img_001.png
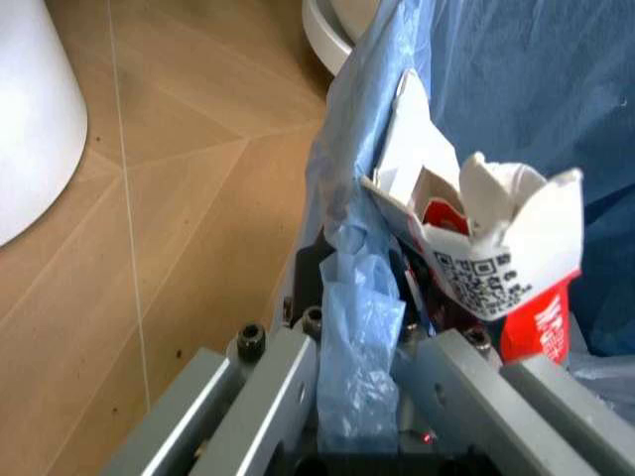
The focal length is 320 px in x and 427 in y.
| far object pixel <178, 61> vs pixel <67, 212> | pixel <178, 61> |
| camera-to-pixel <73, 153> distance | 48.1 cm |
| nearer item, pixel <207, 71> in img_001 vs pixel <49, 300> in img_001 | pixel <49, 300> in img_001 |
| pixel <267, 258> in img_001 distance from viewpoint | 48.7 cm |
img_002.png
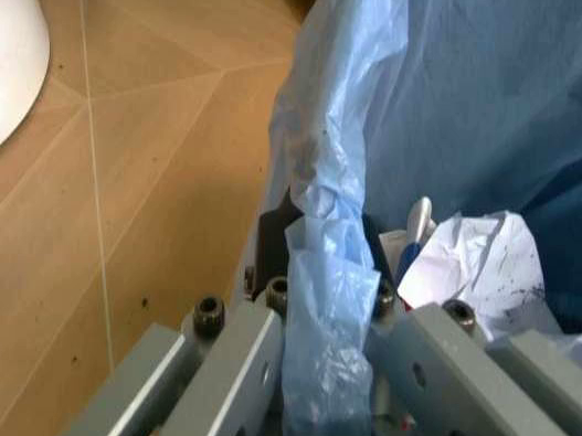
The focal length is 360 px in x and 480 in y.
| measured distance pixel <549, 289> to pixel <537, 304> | 1.7 cm |
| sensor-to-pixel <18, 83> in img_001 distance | 37.0 cm |
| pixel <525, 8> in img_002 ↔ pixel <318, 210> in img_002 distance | 14.1 cm |
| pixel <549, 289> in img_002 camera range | 21.0 cm |
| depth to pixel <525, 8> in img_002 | 15.9 cm |
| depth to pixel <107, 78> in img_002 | 52.1 cm |
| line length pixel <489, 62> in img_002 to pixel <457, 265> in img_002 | 7.6 cm |
